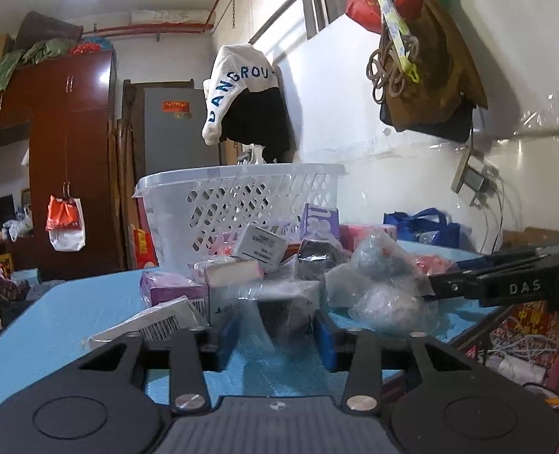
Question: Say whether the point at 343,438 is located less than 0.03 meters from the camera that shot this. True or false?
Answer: false

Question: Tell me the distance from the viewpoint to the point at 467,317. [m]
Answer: Looks like 0.168 meters.

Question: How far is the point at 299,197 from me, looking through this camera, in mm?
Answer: That's 371 millimeters.

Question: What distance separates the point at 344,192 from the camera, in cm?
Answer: That's 122.1 centimeters.

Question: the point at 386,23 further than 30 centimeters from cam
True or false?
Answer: true

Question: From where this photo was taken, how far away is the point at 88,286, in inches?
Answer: Roughly 13.4 inches from the viewpoint.

